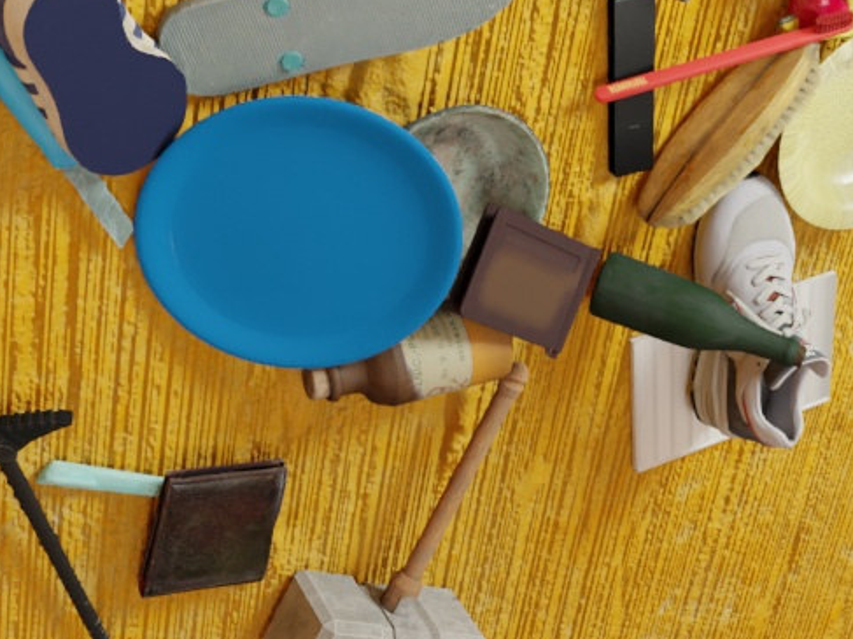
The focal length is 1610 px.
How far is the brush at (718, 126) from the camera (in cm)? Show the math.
Opposite edges: (811, 44), (652, 226)
Actual size parallel to the image plane ≈ 19.0 cm
Apparent size = √((811 - 652)² + (226 - 44)²) = 242 px
Distance = focal length × actual size / apparent size = 1610 × 19.0 / 242 = 126.4 cm
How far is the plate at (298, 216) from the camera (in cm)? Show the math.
Opposite edges: (134, 235), (463, 235)
Actual size parallel to the image plane ≈ 22.9 cm
Apparent size = 463 - 134 = 329 px
Distance = focal length × actual size / apparent size = 1610 × 22.9 / 329 = 112.1 cm
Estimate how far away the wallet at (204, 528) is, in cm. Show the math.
Opposite edges: (142, 595), (283, 462)
Actual size parallel to the image plane ≈ 14.8 cm
Apparent size = √((283 - 142)² + (595 - 462)²) = 194 px
Distance = focal length × actual size / apparent size = 1610 × 14.8 / 194 = 122.8 cm
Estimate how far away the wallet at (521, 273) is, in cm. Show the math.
Opposite edges: (468, 256), (580, 306)
Actual size parallel to the image plane ≈ 9.3 cm
Apparent size = √((580 - 468)² + (306 - 256)²) = 123 px
Distance = focal length × actual size / apparent size = 1610 × 9.3 / 123 = 121.7 cm
